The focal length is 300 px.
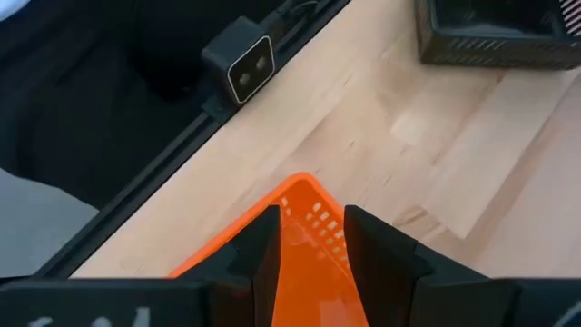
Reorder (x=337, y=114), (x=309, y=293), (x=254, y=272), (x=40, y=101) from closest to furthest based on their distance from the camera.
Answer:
(x=254, y=272) → (x=309, y=293) → (x=337, y=114) → (x=40, y=101)

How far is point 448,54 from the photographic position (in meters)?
0.23

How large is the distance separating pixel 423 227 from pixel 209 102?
19.5cm

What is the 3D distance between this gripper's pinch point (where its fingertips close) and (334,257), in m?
0.11

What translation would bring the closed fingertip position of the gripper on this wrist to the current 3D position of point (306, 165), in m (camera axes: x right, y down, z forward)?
(0.004, -0.018, 0.123)

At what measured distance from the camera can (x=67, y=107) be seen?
33.9 centimetres

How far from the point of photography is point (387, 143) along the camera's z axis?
0.24m

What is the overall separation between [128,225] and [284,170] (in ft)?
0.41

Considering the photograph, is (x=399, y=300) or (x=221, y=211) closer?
(x=399, y=300)

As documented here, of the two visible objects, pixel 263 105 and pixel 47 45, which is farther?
pixel 47 45

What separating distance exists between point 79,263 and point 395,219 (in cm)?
23.7

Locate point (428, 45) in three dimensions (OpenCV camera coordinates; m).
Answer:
(0.111, -0.094, 0.231)

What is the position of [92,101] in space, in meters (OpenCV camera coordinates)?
(-0.227, -0.074, 0.339)

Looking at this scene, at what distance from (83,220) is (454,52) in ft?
1.06

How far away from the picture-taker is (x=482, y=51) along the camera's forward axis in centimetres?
22.6

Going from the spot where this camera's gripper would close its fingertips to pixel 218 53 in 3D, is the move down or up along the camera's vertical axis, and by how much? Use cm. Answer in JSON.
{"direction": "up", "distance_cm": 9.5}

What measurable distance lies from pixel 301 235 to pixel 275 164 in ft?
0.19

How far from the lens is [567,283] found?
3.5 centimetres

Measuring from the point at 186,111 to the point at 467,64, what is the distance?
24.8 centimetres

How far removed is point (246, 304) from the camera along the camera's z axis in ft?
0.17

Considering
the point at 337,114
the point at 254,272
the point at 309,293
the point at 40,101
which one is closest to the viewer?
the point at 254,272

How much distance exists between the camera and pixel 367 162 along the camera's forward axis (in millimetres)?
232

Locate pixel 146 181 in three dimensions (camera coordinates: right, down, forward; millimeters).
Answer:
(-111, 13, 230)

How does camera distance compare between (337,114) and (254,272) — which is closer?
(254,272)

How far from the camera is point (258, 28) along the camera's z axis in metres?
0.20

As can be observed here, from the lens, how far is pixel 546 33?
0.26 m

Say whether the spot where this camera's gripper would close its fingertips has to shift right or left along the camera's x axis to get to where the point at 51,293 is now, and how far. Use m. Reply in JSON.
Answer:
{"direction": "left", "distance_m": 0.038}
